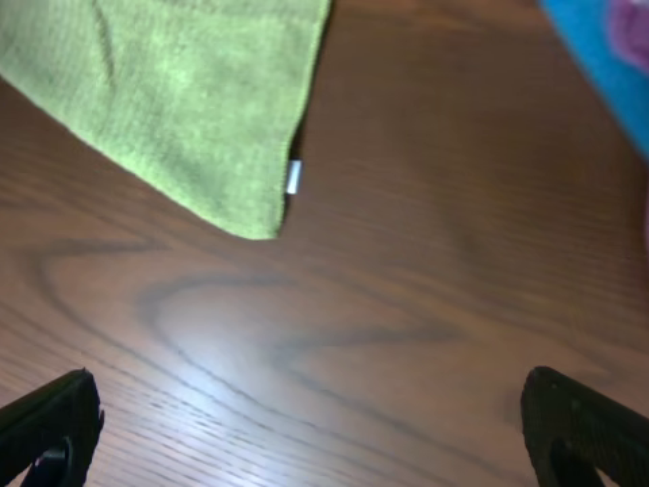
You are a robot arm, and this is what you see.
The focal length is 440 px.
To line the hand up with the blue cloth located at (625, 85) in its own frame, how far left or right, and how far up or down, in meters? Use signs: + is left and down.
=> [-0.176, -0.050]
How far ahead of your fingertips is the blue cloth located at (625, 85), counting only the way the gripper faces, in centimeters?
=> 18.3
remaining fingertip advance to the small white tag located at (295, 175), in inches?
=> 7.9
